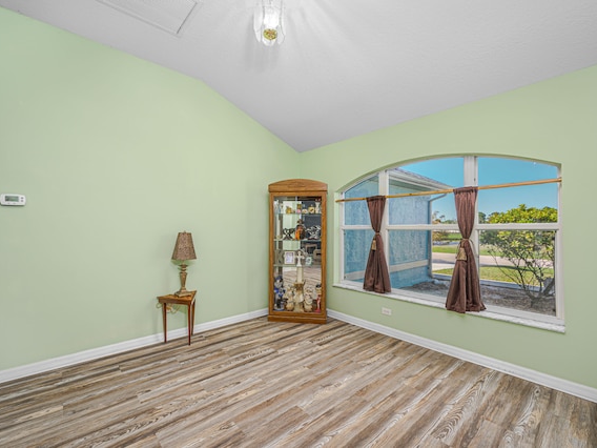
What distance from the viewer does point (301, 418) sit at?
1976mm

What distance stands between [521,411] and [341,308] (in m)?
2.25

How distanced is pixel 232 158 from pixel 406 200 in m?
2.42

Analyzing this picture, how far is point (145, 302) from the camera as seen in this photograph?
3.14 m

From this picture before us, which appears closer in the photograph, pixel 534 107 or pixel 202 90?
pixel 534 107

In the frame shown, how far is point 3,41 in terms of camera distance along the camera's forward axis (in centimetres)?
241

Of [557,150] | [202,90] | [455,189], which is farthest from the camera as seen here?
[202,90]

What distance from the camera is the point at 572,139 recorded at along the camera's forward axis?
7.48 ft

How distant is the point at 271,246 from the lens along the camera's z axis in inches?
154

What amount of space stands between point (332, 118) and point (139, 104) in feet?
7.56

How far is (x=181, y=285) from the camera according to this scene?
3.26 metres

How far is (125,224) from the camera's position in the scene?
9.88ft

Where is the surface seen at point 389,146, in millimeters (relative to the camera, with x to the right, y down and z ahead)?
(1150, -978, 3494)

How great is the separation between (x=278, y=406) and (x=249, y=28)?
10.8ft

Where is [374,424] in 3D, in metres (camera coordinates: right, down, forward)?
(0.53, 1.39, 1.92)

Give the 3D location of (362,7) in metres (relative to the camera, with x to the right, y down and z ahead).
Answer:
(0.49, -1.68, 2.14)

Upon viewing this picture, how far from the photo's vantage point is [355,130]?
3.74m

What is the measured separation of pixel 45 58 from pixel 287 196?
9.54 feet

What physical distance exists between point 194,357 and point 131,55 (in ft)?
11.1

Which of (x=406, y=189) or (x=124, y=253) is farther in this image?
(x=406, y=189)

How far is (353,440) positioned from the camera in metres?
1.77

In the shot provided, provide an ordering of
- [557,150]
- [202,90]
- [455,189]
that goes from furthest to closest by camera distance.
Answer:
[202,90]
[455,189]
[557,150]
